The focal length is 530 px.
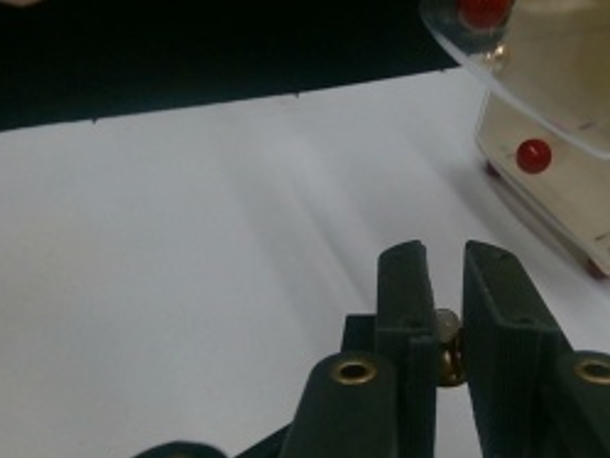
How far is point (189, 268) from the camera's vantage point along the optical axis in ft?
0.871

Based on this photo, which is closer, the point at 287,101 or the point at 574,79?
the point at 574,79

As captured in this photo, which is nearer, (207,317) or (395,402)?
(395,402)

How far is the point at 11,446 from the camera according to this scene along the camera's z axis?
203 mm

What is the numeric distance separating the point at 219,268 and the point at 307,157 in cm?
10.1

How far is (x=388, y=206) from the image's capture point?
0.303m

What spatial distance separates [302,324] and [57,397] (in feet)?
0.324

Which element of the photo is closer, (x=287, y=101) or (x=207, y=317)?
(x=207, y=317)

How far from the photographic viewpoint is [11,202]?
11.54 inches

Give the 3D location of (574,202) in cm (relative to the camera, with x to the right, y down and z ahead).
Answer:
(13.6, -1.4, 25.3)

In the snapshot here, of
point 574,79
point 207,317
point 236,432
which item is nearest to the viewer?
point 574,79

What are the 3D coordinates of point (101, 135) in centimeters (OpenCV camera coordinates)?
(-11.7, -5.4, 33.6)

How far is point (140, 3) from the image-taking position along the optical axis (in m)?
0.891

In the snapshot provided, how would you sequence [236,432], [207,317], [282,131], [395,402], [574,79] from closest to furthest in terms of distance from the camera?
[395,402] → [574,79] → [236,432] → [207,317] → [282,131]

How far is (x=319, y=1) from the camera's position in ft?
3.243

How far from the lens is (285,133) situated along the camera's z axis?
0.349m

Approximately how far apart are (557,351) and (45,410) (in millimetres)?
201

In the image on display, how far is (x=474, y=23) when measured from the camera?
0.175 metres

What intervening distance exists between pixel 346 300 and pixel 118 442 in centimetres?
11.0

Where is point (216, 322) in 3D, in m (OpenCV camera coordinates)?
(-0.038, 0.041, 0.243)

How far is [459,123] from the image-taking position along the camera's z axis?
37.1 cm

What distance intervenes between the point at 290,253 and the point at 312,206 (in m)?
0.038

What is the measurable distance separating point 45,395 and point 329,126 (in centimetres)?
22.5
